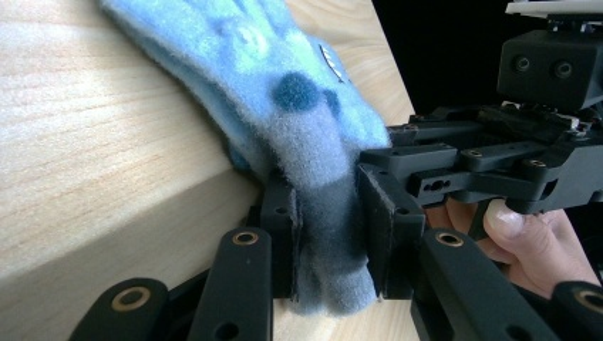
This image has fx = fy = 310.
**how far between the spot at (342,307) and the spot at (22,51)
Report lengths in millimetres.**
93 mm

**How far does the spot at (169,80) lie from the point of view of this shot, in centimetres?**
9.1 cm

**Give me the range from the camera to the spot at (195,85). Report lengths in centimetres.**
7.9 cm

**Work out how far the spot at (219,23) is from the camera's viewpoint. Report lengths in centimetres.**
7.8 cm

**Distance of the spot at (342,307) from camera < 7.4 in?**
yes

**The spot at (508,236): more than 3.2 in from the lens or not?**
yes

